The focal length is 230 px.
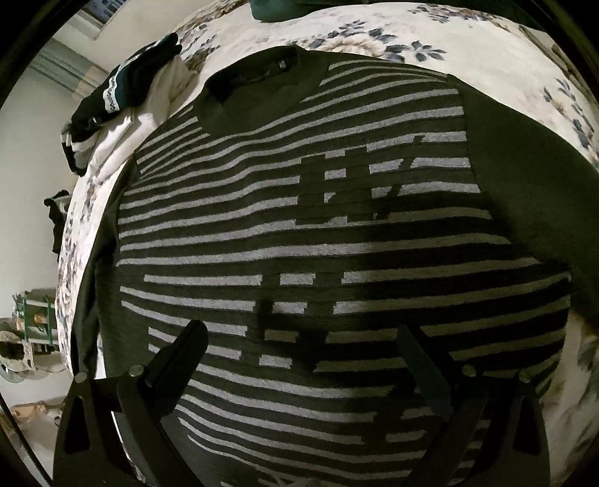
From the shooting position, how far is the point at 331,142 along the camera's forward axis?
0.522 feet

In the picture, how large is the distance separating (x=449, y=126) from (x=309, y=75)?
0.146 meters

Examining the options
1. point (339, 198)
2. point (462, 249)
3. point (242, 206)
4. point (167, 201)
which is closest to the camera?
point (462, 249)

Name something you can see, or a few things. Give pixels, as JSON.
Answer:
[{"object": "flowered bed", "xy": [486, 49]}]

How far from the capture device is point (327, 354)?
128 mm

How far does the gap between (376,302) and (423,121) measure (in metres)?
0.132

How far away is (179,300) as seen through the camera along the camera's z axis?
0.179 metres

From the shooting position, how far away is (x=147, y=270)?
8.01 inches

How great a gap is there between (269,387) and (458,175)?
0.190m

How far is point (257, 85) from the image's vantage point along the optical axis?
206 mm

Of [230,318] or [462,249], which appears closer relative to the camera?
[462,249]

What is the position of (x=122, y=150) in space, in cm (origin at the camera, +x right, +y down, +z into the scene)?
(-30.6, -17.7, 27.2)

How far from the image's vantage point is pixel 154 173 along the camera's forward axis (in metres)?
0.235

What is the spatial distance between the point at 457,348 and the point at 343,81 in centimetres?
22.7

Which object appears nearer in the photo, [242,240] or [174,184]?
[242,240]

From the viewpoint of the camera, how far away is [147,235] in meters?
0.213

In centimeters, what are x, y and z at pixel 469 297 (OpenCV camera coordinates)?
(9.8, 2.6, 10.6)

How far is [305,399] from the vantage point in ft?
0.411
